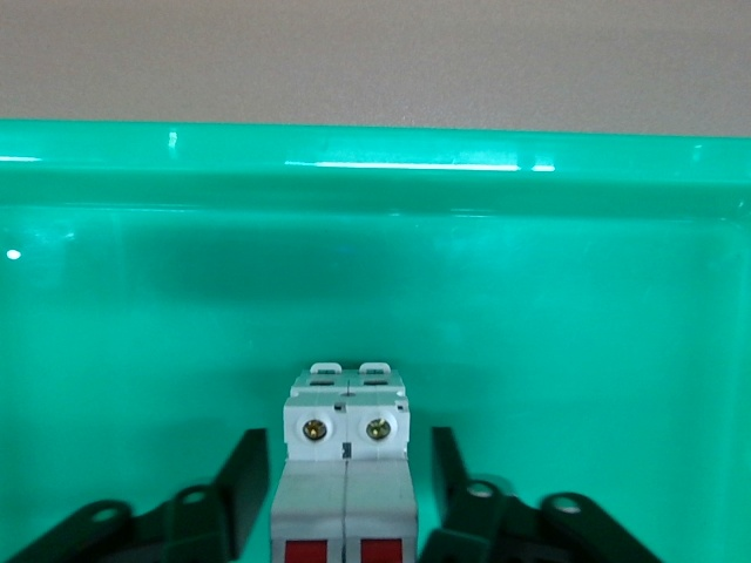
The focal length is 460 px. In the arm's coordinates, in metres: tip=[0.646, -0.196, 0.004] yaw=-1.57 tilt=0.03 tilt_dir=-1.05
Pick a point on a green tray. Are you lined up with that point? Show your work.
Green tray: pixel (376, 164)
Going straight down, the gripper lands at: (348, 448)
Offset right in the picture ≈ 0.011 m
Offset up in the picture ≈ 0.097 m
Picture right, in the arm's axes = (cos(yaw), sin(yaw)) = (cos(-1.57), sin(-1.57)) = (0.001, -1.000)
Picture up, in the arm's axes = (-sin(yaw), cos(yaw)) = (1.000, 0.001)
Move = offset right × picture right + offset up × picture up = 0.011 × (0.001, -1.000) + 0.097 × (1.000, 0.001) = (0.097, -0.011) m
New position = tip + move = (0.646, -0.196) + (0.097, -0.011) = (0.743, -0.207) m
Distance to move = √(0.097² + (-0.011)²) = 0.098 m
Lined up (within 0.02 m)? 0.098 ≥ 0.02, so no
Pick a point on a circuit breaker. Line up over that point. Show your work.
Circuit breaker: pixel (349, 428)
Going straight down, the gripper lands at: (348, 448)
Offset right in the picture ≈ 0.001 m
Offset up in the picture ≈ 0.021 m
Picture right, in the arm's axes = (cos(yaw), sin(yaw)) = (cos(-1.57), sin(-1.57)) = (0.001, -1.000)
Picture up, in the arm's axes = (-sin(yaw), cos(yaw)) = (1.000, 0.001)
Move = offset right × picture right + offset up × picture up = 0.001 × (0.001, -1.000) + 0.021 × (1.000, 0.001) = (0.021, -0.001) m
New position = tip + move = (0.646, -0.196) + (0.021, -0.001) = (0.667, -0.197) m
Distance to move = √(0.021² + (-0.001)²) = 0.021 m
Lined up before the move (within 0.02 m)? 0.021 ≥ 0.02, so no
